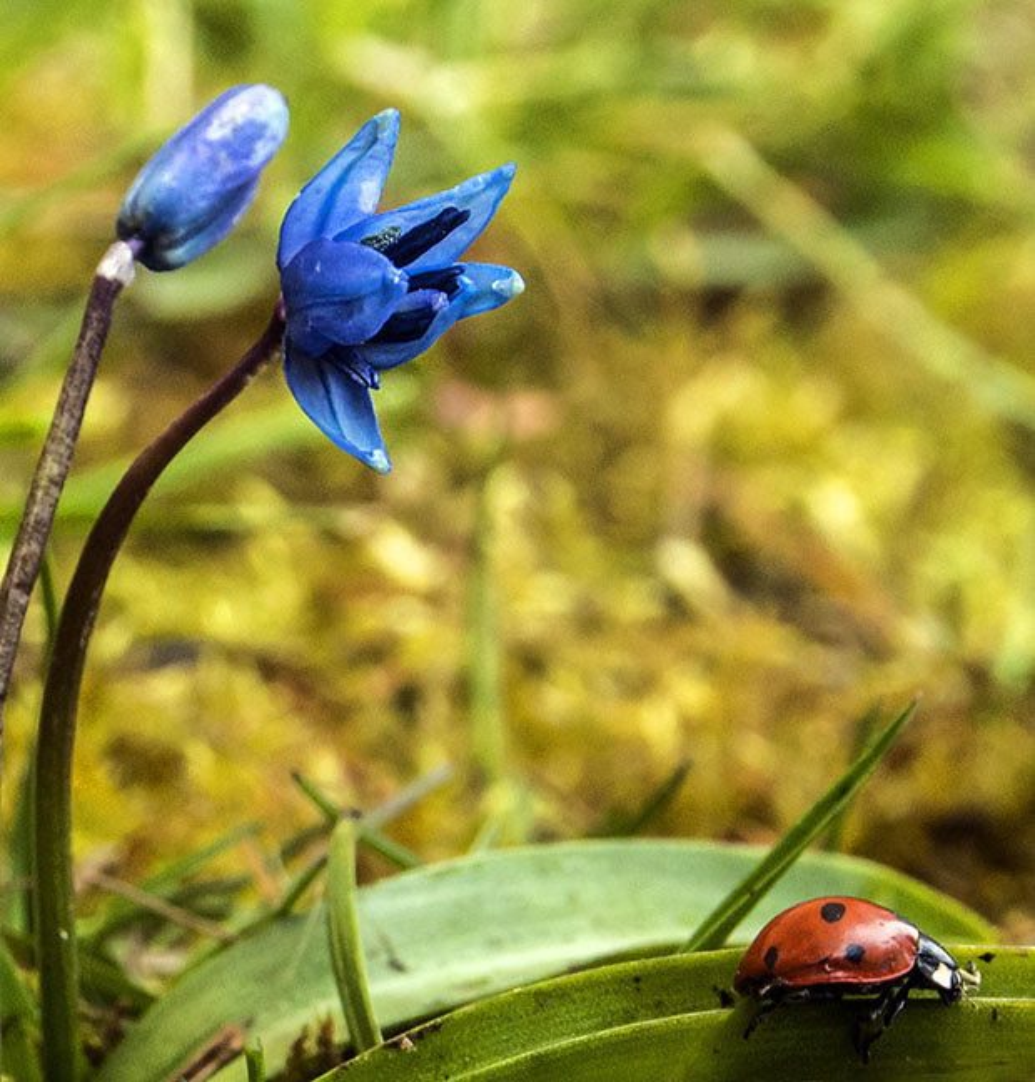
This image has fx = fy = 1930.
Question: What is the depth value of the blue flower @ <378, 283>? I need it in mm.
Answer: 57

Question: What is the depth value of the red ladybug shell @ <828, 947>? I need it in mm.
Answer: 61

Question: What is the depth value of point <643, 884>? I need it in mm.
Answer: 79

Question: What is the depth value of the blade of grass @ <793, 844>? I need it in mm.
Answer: 67

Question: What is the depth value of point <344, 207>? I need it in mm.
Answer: 59

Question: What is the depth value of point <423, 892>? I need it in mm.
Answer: 76

